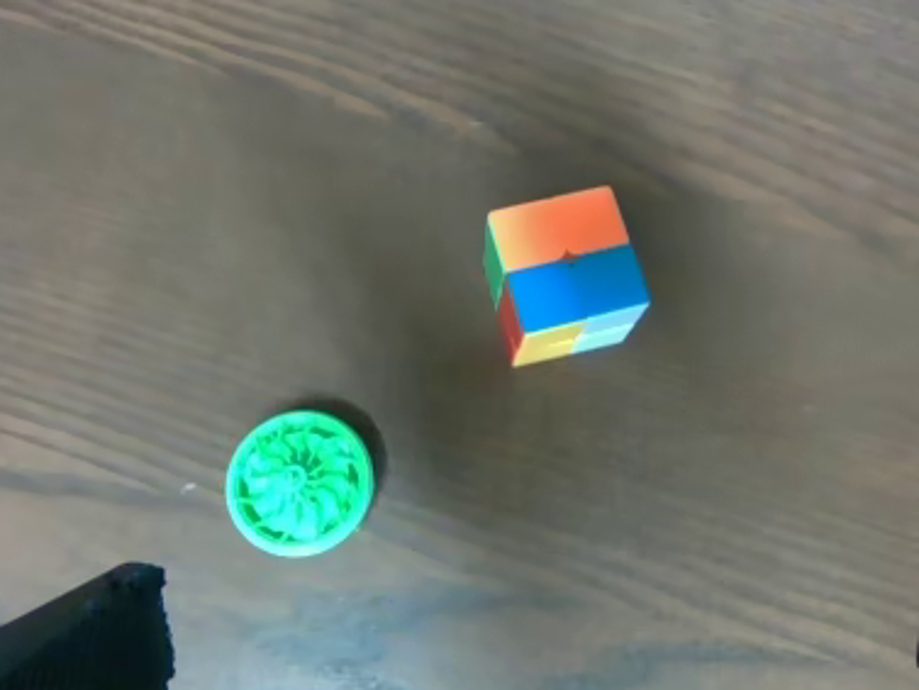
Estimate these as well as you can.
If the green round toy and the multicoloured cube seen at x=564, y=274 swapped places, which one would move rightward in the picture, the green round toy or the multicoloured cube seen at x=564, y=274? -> the green round toy
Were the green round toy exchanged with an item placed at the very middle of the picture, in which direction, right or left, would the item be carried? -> left
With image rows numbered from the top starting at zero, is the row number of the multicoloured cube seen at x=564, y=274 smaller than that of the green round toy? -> yes
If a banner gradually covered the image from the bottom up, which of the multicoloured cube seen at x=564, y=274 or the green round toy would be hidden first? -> the green round toy
